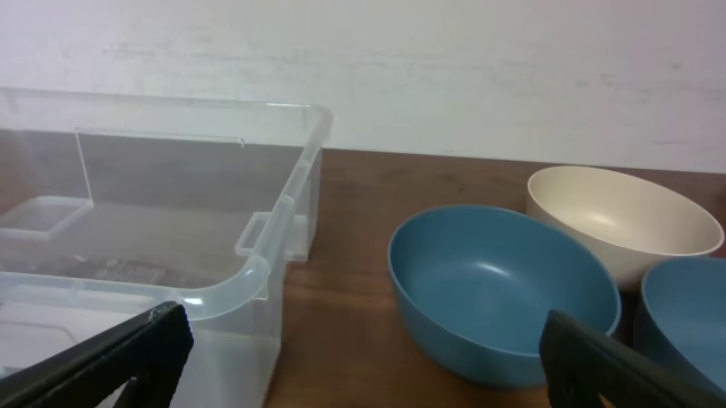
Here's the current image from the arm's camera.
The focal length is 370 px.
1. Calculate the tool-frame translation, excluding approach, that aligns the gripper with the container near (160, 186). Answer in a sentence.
The alignment correction needed for the container near (160, 186) in the end effector's frame is 23.5 centimeters to the left and 9.0 centimeters down.
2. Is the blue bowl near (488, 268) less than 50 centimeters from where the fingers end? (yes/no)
Yes.
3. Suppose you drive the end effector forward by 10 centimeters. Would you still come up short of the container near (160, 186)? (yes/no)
Yes.
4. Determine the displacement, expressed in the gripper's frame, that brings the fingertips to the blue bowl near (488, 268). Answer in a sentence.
It's 12.3 centimeters to the right, 13.4 centimeters down and 22.6 centimeters forward.
